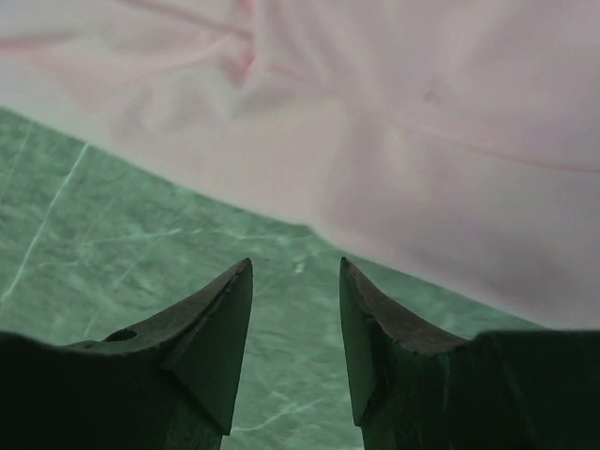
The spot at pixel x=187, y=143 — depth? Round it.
Approx. 0.22 metres.

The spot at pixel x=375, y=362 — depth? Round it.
Approx. 0.07 metres.

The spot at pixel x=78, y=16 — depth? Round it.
Approx. 0.21 metres.

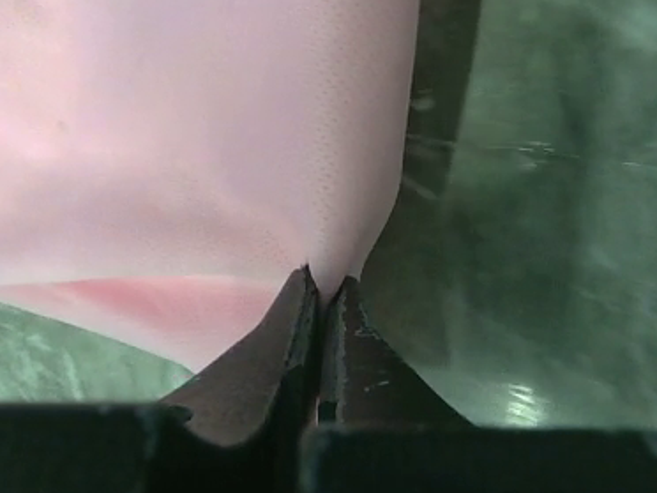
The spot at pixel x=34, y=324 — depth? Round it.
Approx. 0.24 metres.

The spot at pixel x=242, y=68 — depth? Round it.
Approx. 0.17 metres.

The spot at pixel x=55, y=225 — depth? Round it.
Approx. 0.20 metres.

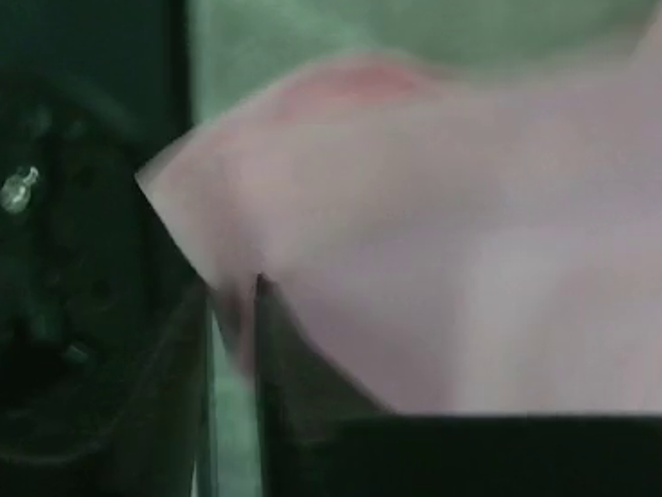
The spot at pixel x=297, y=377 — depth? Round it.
Approx. 0.09 metres.

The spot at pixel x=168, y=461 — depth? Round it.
Approx. 0.09 metres.

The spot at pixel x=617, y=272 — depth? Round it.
Approx. 0.18 metres.

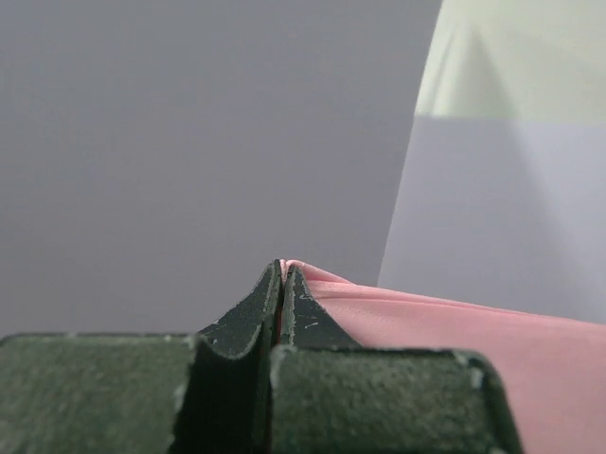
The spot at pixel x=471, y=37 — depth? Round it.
Approx. 0.93 metres.

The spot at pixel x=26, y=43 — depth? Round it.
Approx. 0.49 metres.

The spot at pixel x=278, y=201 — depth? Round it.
Approx. 0.79 metres.

